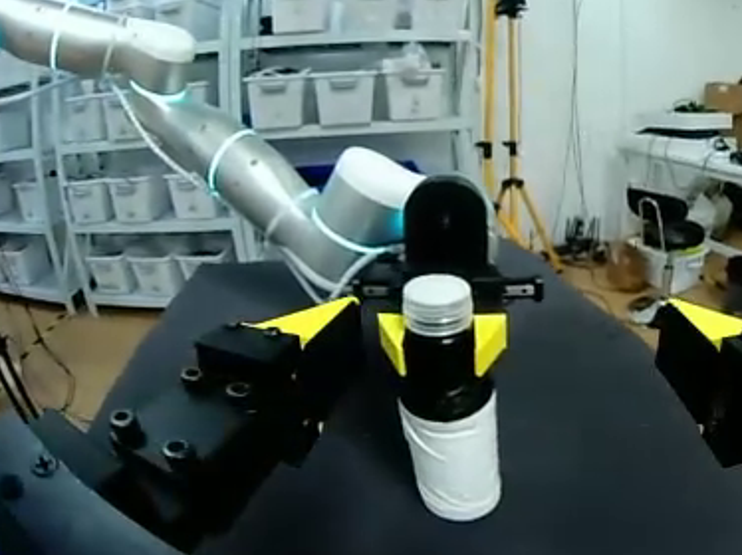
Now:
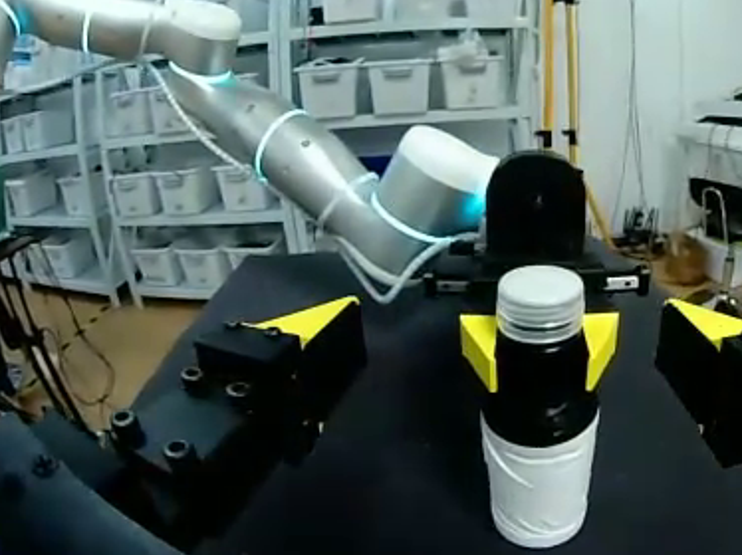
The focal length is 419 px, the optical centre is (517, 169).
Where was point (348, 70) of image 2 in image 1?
[295, 81]
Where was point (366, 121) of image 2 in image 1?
[311, 132]
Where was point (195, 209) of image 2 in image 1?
[147, 216]
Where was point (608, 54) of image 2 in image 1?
[550, 66]
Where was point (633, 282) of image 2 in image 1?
[530, 290]
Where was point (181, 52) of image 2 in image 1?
[141, 72]
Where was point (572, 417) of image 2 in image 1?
[470, 398]
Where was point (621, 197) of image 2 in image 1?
[562, 206]
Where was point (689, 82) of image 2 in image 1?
[630, 94]
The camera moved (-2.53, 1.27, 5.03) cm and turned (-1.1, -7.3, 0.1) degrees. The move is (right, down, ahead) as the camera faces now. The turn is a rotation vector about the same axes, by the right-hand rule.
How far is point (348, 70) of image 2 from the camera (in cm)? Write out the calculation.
Match in image 1: (295, 81)
Lens distortion: too large to triangulate
Estimated depth ≈ 162.8 cm
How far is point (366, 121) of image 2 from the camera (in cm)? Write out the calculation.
Match in image 1: (311, 132)
Lens distortion: too large to triangulate
Estimated depth ≈ 172.0 cm
